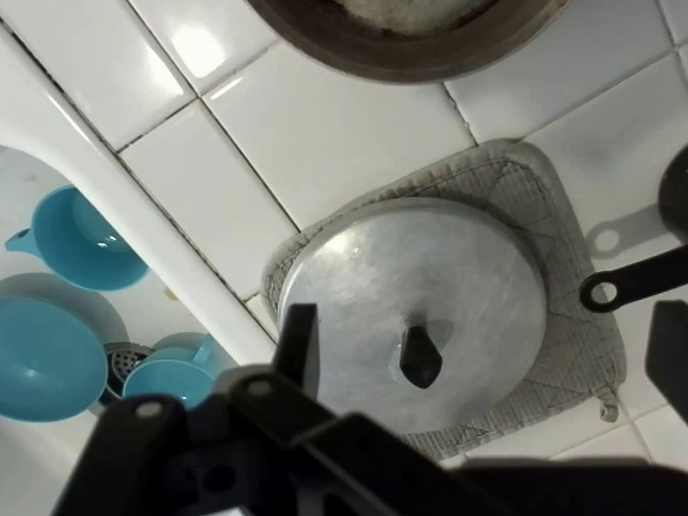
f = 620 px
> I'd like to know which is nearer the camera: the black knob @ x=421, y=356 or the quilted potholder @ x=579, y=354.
I'd say the black knob.
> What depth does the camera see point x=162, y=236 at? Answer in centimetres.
Roughly 35.8 cm from the viewpoint.
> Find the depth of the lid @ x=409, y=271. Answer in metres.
About 0.325 m from the camera.
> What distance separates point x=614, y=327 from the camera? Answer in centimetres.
I'd estimate 37.6 cm.
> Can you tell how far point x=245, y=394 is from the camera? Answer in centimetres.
About 11.4 cm from the camera.
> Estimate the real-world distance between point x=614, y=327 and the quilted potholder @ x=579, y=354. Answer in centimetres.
2.7 cm or so.
